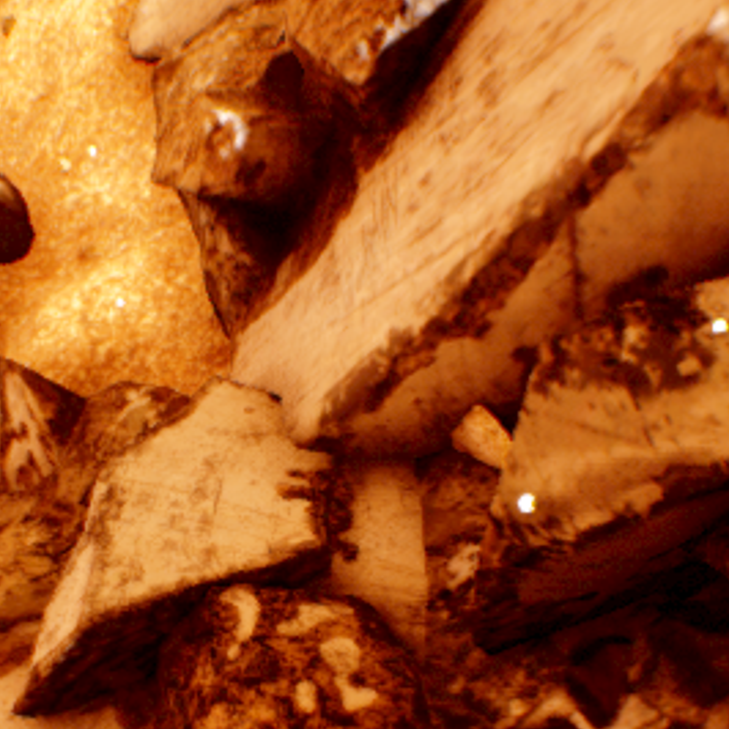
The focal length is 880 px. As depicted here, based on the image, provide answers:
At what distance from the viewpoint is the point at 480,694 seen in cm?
327

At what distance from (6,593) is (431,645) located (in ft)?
8.23

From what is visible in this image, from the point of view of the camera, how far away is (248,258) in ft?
18.8

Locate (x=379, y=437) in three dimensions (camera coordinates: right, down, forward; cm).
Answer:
(5, 36, 415)

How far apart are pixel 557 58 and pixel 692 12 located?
2.17 feet

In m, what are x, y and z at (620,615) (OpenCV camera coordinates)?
(0.94, 0.96, 3.33)

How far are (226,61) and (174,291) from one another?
1656mm

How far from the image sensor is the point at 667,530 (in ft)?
9.67

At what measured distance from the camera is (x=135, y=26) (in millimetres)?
8271

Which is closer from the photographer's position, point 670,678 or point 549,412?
point 549,412

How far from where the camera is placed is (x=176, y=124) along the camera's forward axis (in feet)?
18.8

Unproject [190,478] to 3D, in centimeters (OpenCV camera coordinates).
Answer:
(-83, 55, 405)

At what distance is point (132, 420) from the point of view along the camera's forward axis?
5419 mm

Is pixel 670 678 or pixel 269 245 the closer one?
pixel 670 678

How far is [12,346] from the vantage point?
658 cm

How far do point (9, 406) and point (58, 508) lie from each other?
791mm

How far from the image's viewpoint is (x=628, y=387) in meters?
2.75

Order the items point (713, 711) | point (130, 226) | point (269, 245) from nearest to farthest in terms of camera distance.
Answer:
point (713, 711), point (269, 245), point (130, 226)

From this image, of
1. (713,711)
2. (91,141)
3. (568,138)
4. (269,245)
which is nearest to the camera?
(713,711)

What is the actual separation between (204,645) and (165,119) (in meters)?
4.36

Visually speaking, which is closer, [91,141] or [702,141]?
[702,141]

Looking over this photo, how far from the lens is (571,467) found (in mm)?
2738

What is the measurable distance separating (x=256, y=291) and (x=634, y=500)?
351 cm
